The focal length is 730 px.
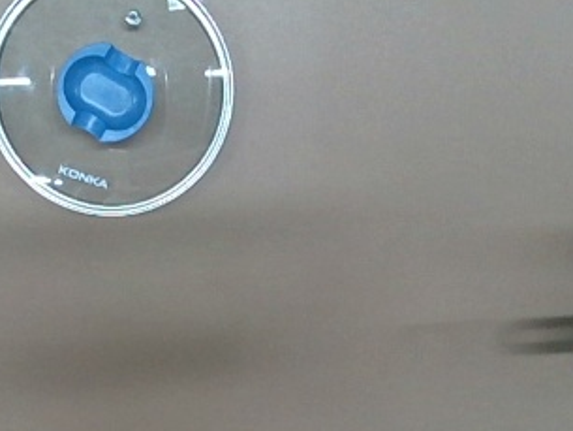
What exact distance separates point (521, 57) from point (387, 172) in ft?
0.393

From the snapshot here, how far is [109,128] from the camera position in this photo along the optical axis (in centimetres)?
45.7

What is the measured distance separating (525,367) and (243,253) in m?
0.247

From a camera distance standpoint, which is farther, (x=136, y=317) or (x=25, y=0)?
(x=136, y=317)

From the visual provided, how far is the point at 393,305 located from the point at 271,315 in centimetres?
9.4

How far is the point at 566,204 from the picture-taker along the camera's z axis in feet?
1.914

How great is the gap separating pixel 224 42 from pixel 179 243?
14.3 centimetres

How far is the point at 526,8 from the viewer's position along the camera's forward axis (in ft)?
1.802

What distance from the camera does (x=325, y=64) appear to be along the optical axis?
20.76 inches

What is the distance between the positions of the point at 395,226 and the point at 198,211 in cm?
14.7

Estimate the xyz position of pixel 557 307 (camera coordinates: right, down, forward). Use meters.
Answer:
(0.207, 0.073, 0.598)

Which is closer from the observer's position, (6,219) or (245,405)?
(6,219)

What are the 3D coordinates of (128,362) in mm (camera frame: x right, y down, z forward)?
(-119, 111, 536)

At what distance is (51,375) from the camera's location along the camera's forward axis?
0.525m

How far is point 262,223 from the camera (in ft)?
1.766

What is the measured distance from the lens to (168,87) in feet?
1.663

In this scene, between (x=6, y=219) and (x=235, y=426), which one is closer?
(x=6, y=219)

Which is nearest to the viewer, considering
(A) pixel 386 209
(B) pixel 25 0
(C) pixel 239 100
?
(B) pixel 25 0

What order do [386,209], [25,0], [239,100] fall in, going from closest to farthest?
[25,0], [239,100], [386,209]

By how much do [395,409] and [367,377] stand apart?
0.123ft

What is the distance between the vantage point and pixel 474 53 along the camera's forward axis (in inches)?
21.56

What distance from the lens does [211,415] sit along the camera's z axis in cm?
55.7

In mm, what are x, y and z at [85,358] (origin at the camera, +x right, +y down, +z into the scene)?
(-151, 108, 529)
